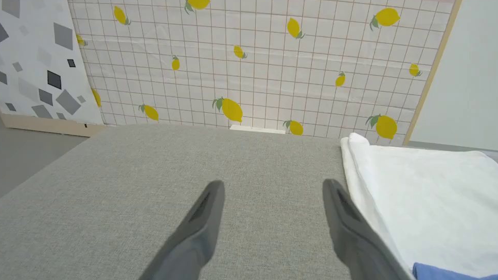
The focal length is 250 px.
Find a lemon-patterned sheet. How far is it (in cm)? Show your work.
Location: (307, 66)
Edge pixels: (80, 47), (428, 72)
Span in pixels = √((428 − 80)² + (72 − 47)²) = 349 px
Actual span ≈ 125.2 cm
Distance = focal length × actual span ÷ span in pixels = 250 × 125.2 ÷ 349 = 89.7 cm
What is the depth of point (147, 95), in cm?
100.0
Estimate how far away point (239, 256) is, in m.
0.241
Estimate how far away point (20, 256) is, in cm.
23.5
